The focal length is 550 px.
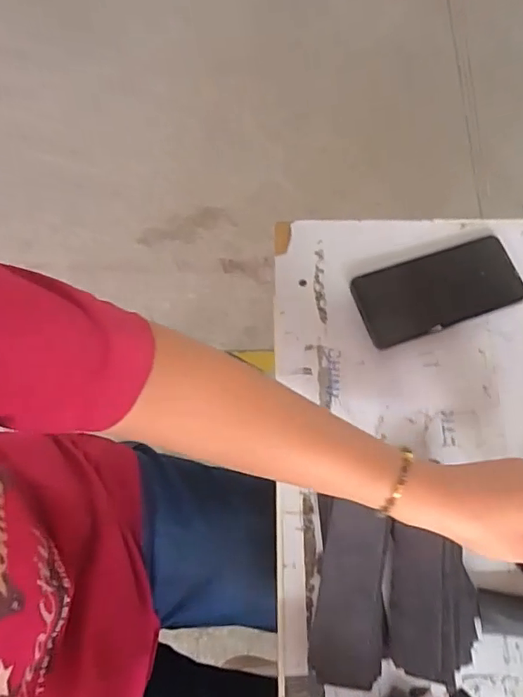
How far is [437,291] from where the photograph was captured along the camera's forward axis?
521 mm

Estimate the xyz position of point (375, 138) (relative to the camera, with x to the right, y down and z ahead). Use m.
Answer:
(0.334, -0.603, 1.600)

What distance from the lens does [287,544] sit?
1.530 feet

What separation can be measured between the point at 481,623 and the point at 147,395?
327 millimetres

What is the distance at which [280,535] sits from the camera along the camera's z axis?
47.2cm

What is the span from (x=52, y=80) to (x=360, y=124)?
93.8 centimetres

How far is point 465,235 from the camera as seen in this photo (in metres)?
0.56

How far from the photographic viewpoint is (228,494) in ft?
1.77

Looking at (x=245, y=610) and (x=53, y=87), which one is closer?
(x=245, y=610)

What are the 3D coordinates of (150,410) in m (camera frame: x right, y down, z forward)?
(-0.074, 0.043, 0.377)

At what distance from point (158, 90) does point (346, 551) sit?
1668mm

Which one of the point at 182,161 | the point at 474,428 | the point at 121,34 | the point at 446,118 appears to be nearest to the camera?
the point at 474,428

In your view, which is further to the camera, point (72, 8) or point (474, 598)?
point (72, 8)

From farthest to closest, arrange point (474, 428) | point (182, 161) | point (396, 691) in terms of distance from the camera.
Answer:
1. point (182, 161)
2. point (474, 428)
3. point (396, 691)

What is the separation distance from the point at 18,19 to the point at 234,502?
6.021ft

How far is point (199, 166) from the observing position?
163.5 centimetres

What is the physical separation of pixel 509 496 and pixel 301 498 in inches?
7.32

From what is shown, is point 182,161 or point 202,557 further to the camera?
point 182,161

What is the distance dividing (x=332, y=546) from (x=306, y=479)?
10.8 cm

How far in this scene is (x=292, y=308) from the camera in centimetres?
54.6

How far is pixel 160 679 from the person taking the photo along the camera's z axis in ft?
1.74

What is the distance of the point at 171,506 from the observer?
53.0 cm

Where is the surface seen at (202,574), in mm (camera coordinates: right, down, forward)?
(-54, 214, 511)
